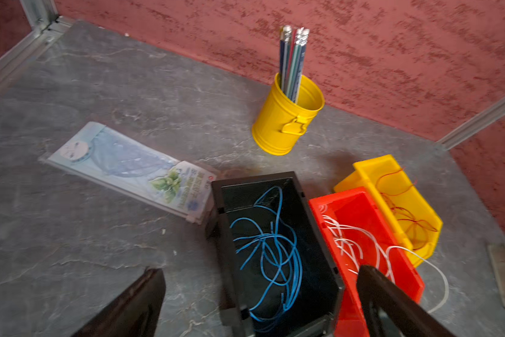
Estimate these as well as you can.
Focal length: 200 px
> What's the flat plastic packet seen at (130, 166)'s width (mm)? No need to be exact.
74 mm
